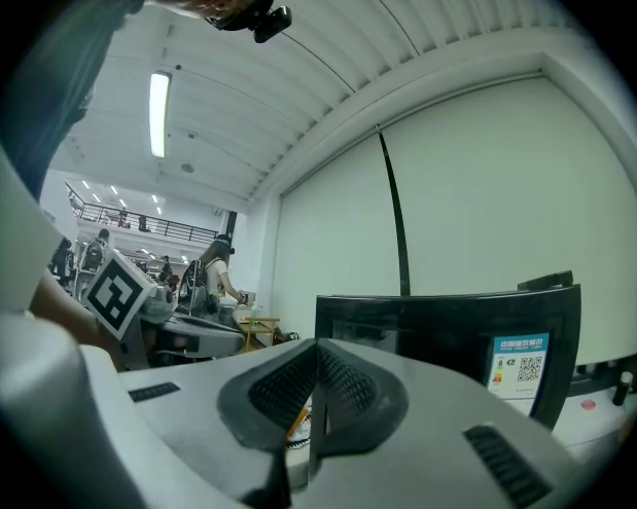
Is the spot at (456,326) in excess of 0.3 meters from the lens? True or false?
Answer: false
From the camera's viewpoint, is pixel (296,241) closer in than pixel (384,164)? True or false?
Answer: false
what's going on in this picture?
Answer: it's a fisheye view from a gripper in a bright white indoor space, with a black panel-like object in front, big pale blinds behind it, and people working off to the left.
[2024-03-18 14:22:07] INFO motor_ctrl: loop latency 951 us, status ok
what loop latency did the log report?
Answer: the log reported a loop latency of 951 us.
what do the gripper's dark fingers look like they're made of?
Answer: they look like textured black rubber or soft plastic.
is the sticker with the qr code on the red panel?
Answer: no, the panel is black
